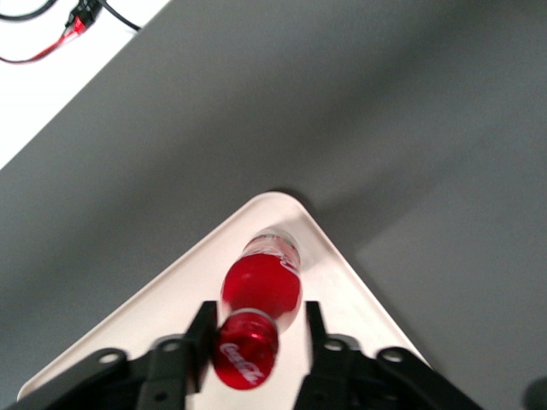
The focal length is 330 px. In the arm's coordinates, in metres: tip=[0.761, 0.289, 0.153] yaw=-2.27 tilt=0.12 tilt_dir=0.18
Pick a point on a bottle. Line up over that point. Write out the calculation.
Bottle: at (261, 290)
Going straight down, the gripper lands at: (256, 318)
Offset right in the image ≈ 0.002 m
Offset up in the image ≈ 0.011 m
Image right, in the arm's axes = (cos(yaw), sin(yaw)) = (cos(-2.27), sin(-2.27)) = (-0.644, -0.765)
Image up, in the arm's axes = (-sin(yaw), cos(yaw)) = (0.765, -0.644)
Move = offset right × image right + offset up × image up = 0.002 × (-0.644, -0.765) + 0.011 × (0.765, -0.644) = (0.007, -0.009) m
Target = tip + move = (0.761, 0.289) + (0.007, -0.009) = (0.768, 0.280) m
Distance to move = √(0.007² + (-0.009)²) = 0.011 m
Already lined up (within 0.02 m)? 0.011 < 0.02, so yes
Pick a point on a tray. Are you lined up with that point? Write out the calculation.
Tray: at (154, 317)
Going straight down, the gripper lands at: (256, 318)
Offset right in the image ≈ -0.127 m
Offset up in the image ≈ -0.061 m
Image right, in the arm's axes = (cos(yaw), sin(yaw)) = (cos(-2.27), sin(-2.27)) = (-0.644, -0.765)
Image up, in the arm's axes = (-sin(yaw), cos(yaw)) = (0.765, -0.644)
Move = offset right × image right + offset up × image up = -0.127 × (-0.644, -0.765) + (-0.061) × (0.765, -0.644) = (0.035, 0.136) m
Target = tip + move = (0.761, 0.289) + (0.035, 0.136) = (0.796, 0.425) m
Distance to move = √(0.035² + 0.136²) = 0.140 m
Lined up (within 0.02 m)? 0.140 ≥ 0.02, so no
